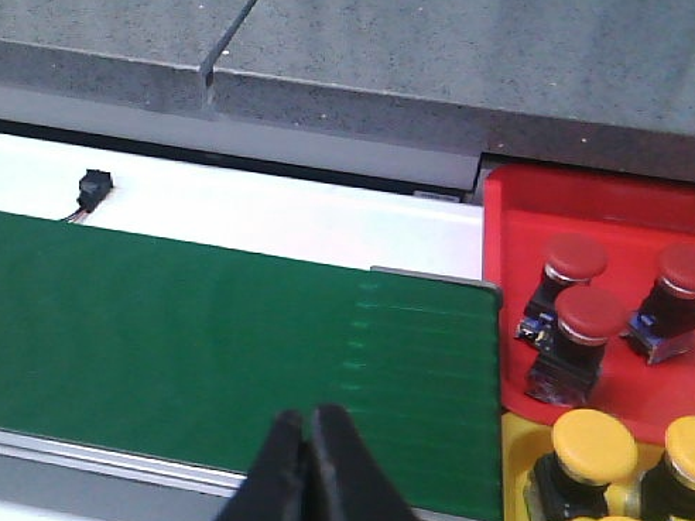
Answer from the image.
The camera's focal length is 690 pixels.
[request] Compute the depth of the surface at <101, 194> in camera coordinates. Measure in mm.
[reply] Estimated at 561 millimetres.
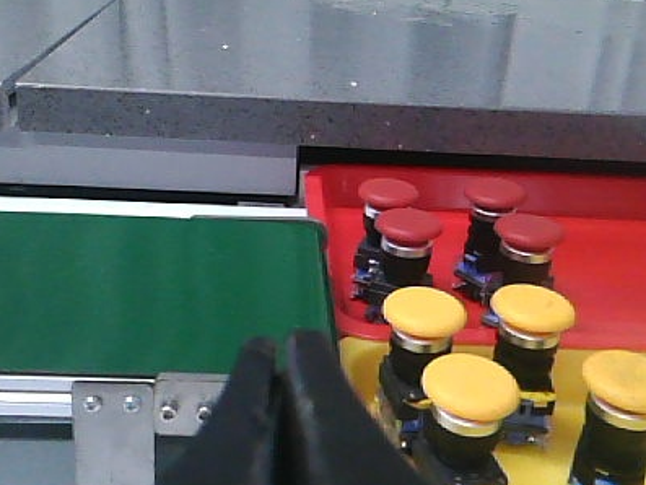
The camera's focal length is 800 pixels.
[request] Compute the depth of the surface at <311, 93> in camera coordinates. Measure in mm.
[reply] Estimated at 619 millimetres.
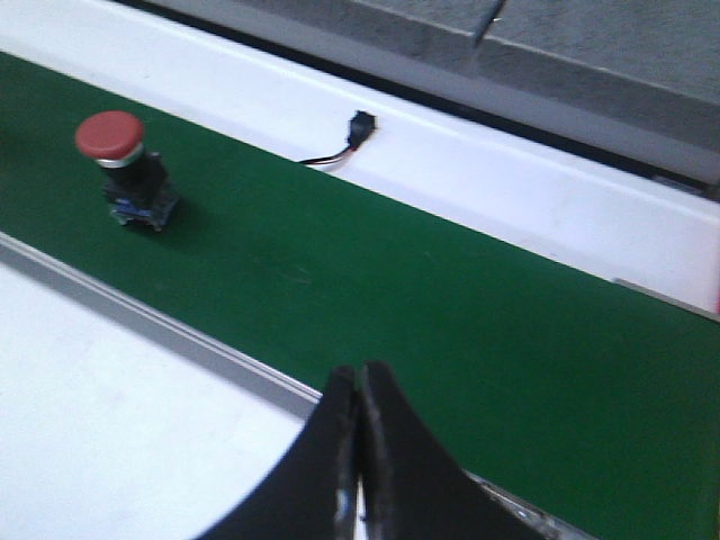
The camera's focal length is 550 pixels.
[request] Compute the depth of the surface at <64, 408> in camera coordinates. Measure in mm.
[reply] Estimated at 376 millimetres.
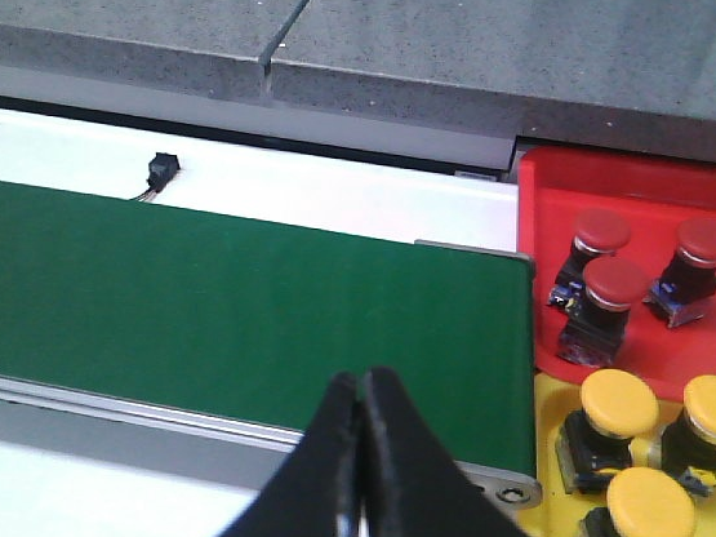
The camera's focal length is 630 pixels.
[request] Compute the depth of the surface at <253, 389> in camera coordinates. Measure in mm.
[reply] Estimated at 335 millimetres.
